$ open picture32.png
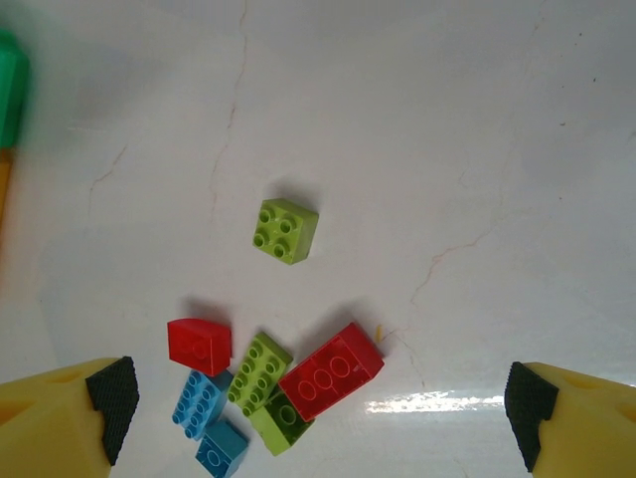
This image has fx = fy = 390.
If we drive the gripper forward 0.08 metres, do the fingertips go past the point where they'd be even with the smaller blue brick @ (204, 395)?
no
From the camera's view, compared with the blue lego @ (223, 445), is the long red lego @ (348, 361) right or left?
right
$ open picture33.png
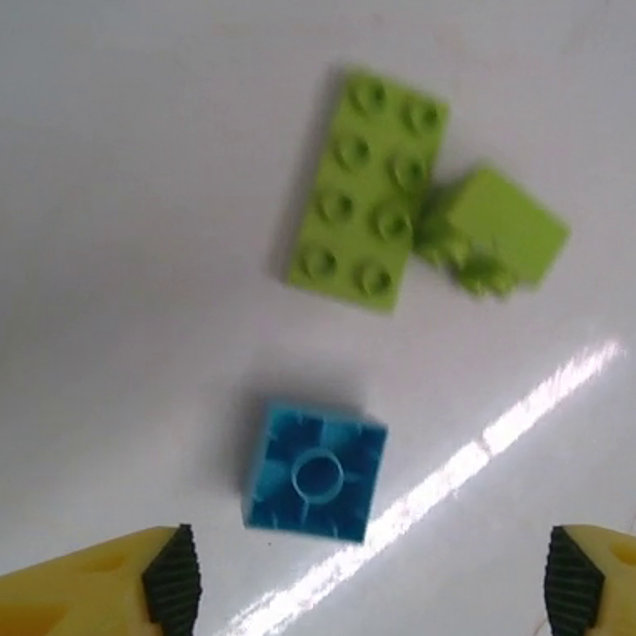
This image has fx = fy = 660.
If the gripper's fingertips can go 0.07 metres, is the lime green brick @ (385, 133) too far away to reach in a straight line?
yes
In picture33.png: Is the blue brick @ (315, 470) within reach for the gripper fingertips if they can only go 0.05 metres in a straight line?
no
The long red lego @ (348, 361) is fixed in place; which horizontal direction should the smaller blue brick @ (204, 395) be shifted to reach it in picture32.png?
right
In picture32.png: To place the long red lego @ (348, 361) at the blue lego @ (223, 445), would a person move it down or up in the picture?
down
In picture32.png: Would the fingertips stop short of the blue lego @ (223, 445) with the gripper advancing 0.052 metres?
yes
